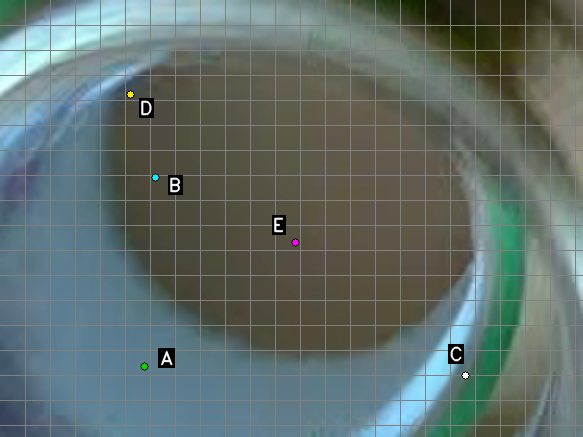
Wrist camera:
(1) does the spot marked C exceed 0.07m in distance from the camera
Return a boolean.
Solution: true
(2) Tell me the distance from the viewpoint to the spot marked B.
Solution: roughly 0.186m
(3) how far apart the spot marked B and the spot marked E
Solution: roughly 0.031m
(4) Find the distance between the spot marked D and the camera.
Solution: roughly 0.183m
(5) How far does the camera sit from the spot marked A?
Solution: roughly 0.173m
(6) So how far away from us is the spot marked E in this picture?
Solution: roughly 0.183m
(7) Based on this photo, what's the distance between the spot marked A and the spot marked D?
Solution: roughly 0.053m
